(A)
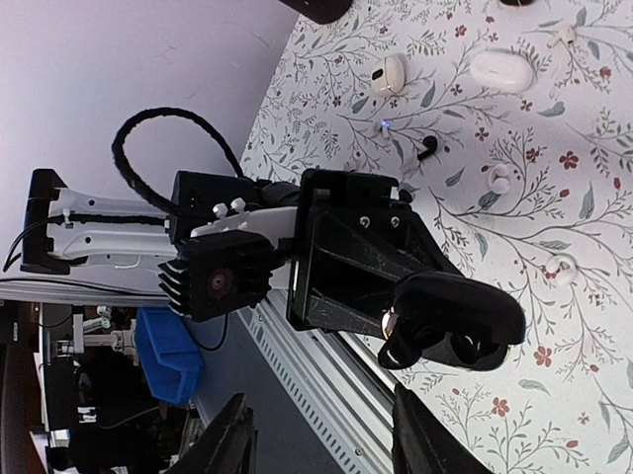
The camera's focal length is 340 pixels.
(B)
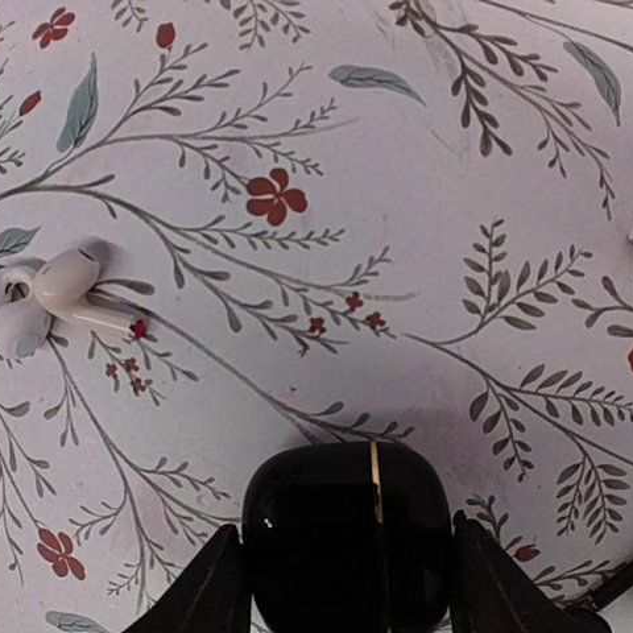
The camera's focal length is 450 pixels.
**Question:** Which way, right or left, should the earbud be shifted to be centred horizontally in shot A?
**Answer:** left

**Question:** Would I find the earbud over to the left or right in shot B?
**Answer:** left

